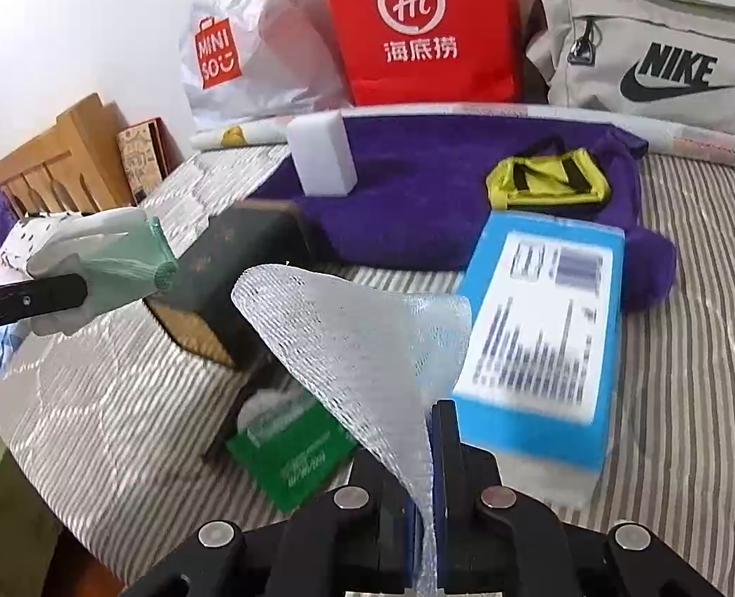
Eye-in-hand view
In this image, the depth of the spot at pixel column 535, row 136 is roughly 398 millimetres.
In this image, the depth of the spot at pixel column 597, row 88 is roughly 389 millimetres.
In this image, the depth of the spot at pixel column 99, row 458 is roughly 275 millimetres.
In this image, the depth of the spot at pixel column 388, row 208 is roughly 380 millimetres.
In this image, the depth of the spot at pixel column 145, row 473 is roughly 258 millimetres.
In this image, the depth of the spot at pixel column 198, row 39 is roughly 512 millimetres.
